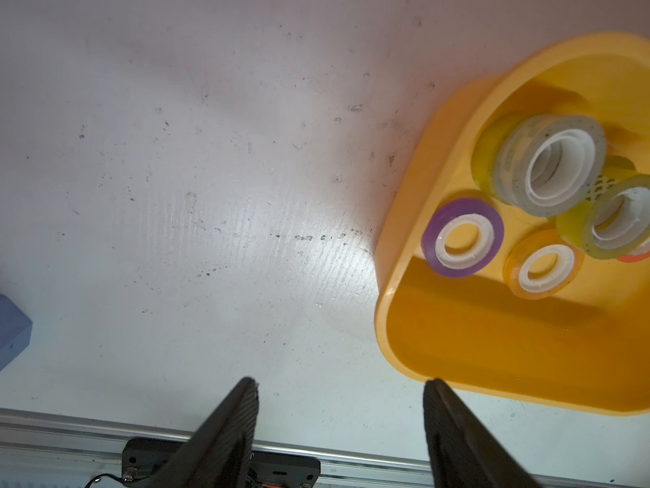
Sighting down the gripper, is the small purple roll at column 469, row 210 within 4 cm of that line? No.
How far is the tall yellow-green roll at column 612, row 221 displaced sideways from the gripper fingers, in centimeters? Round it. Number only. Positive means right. +17
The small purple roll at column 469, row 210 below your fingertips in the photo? No.
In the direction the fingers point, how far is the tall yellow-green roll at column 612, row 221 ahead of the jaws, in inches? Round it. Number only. 4
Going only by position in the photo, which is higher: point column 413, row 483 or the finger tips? The finger tips.
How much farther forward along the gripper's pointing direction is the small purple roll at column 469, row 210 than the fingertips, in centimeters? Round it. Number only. 10
